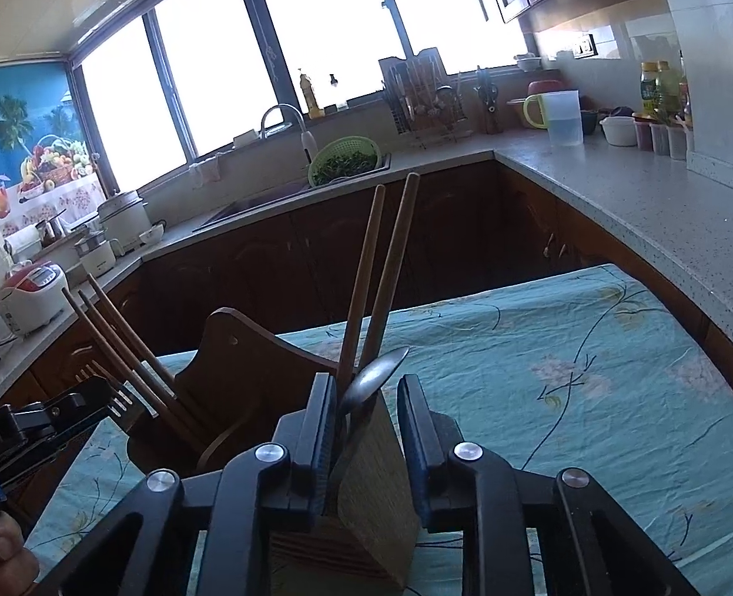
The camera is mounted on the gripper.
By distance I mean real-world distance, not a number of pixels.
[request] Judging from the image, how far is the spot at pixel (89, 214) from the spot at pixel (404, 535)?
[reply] 222.1 cm
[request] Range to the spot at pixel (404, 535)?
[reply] 17.7 cm
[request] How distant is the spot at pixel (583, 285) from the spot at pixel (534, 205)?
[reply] 46.2 cm
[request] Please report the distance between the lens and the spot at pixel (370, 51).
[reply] 137.5 cm
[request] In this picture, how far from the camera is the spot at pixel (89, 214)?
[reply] 158.2 cm
